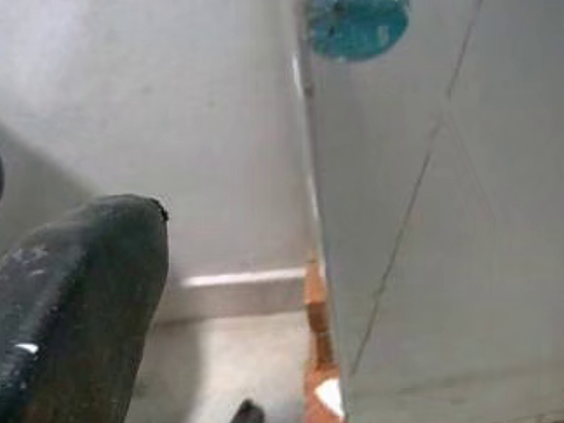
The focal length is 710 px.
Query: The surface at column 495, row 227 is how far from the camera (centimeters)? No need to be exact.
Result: 58 cm
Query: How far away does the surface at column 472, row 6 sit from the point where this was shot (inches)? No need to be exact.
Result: 19 in
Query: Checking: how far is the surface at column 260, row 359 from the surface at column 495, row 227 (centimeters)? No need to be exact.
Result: 65 cm
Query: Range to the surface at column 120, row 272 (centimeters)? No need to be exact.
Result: 8 cm
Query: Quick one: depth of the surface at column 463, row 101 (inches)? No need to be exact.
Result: 20 in
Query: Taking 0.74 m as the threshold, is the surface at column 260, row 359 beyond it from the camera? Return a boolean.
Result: true
